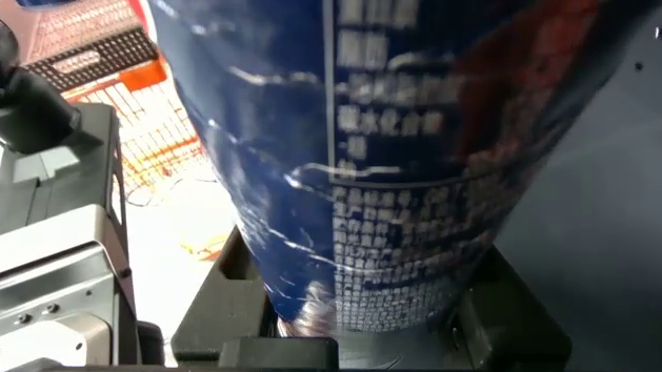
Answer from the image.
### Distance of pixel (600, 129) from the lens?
247mm

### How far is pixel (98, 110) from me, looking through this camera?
491mm

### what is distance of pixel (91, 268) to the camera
357mm

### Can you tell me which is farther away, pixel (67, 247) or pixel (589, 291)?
Pixel (67, 247)

